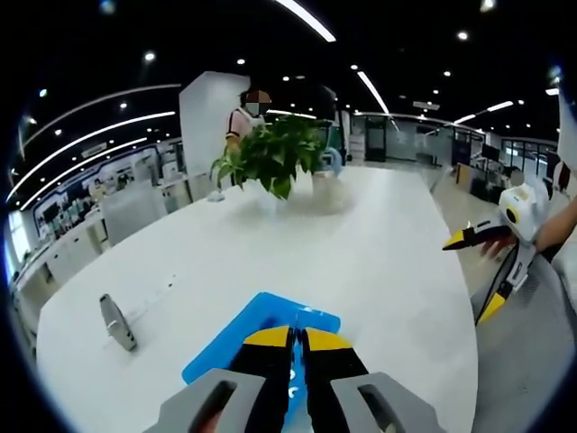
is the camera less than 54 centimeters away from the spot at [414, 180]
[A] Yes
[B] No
[B]
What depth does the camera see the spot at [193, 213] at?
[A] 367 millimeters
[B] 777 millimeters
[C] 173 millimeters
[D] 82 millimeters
[B]
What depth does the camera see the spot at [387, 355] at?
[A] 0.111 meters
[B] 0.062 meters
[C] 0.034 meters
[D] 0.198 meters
[D]
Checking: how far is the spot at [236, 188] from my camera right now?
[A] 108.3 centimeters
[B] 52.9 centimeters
[A]
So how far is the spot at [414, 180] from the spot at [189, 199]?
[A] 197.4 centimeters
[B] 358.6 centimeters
[B]
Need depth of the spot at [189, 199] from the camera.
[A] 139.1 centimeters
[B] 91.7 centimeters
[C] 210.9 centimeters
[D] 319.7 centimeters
[D]
